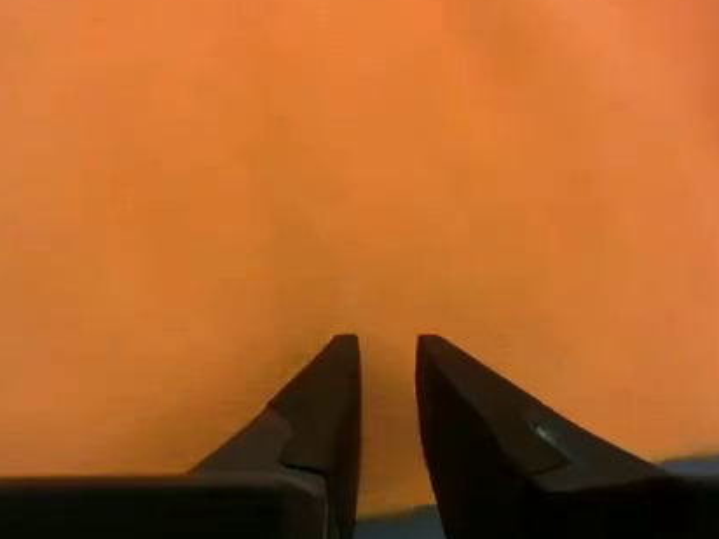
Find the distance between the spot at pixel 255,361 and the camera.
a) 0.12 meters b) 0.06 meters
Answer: a
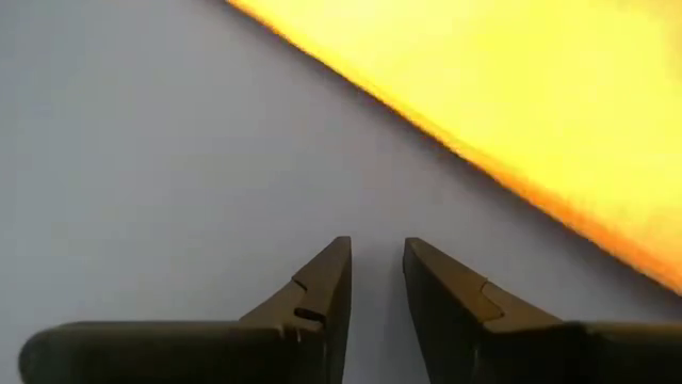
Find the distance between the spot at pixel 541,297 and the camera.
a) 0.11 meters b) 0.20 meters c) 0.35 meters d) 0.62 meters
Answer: a
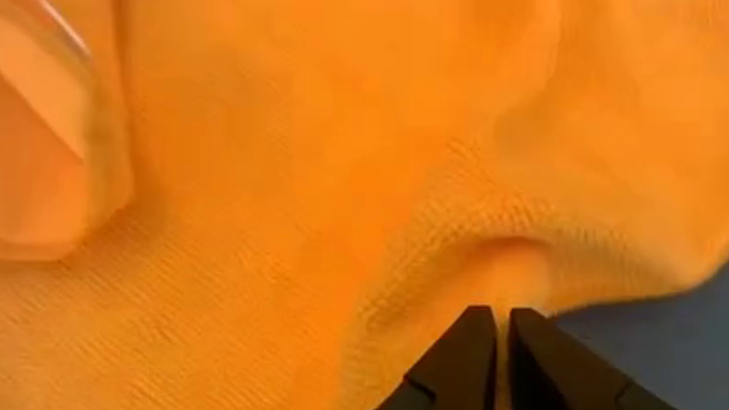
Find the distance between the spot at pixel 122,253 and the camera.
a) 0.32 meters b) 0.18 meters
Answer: b
